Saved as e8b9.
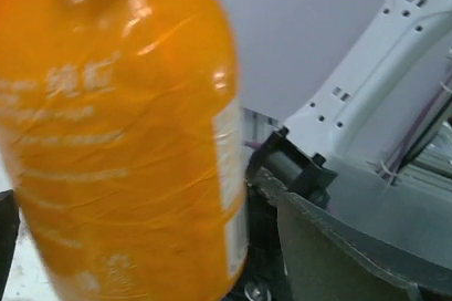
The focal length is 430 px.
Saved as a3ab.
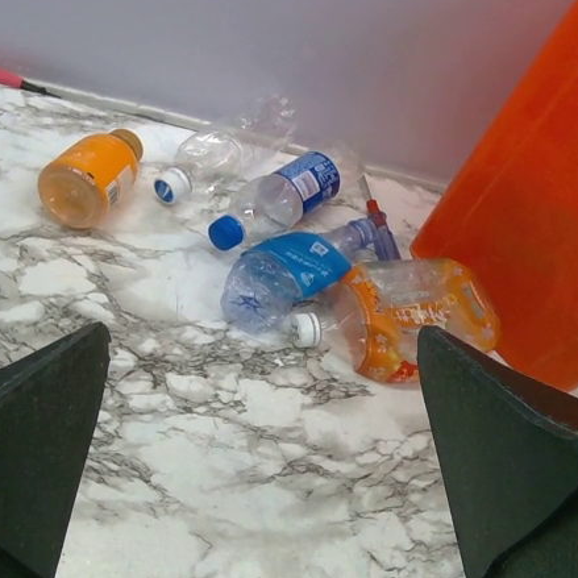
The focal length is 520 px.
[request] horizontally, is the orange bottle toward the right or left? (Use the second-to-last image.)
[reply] left
